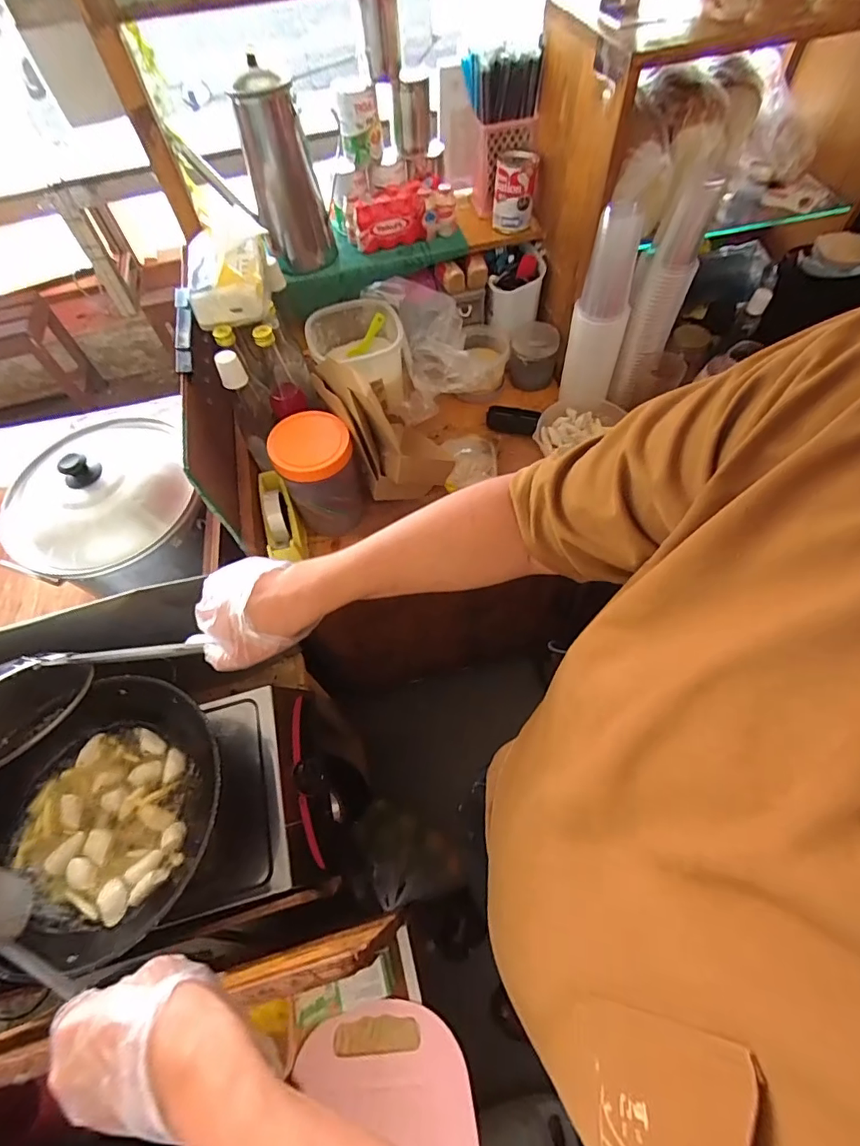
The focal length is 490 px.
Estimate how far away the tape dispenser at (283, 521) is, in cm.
82.2
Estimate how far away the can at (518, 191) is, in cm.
89.3
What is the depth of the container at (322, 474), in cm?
80.7
